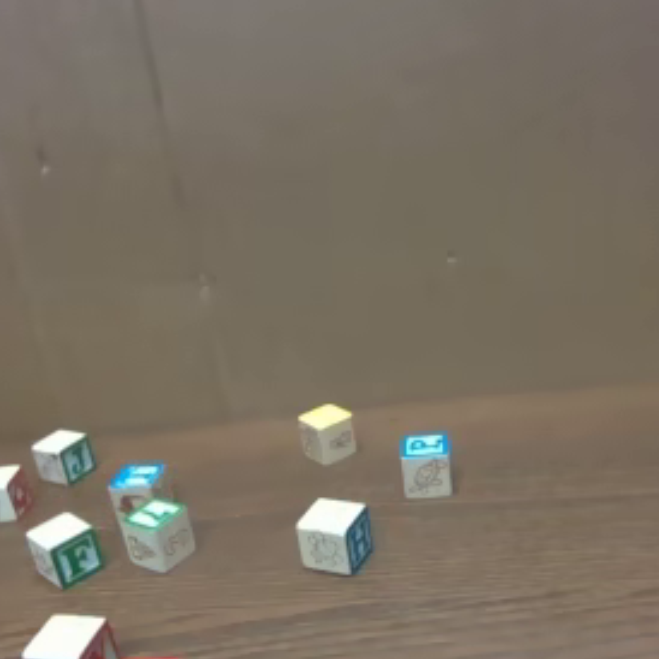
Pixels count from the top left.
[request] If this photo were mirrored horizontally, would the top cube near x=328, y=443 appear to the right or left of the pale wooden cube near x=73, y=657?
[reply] left
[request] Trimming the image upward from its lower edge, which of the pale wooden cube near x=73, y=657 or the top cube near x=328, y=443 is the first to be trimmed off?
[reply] the pale wooden cube
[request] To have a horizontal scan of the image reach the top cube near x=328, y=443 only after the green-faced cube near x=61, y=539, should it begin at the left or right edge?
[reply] left
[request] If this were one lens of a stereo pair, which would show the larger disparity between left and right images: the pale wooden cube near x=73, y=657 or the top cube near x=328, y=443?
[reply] the pale wooden cube
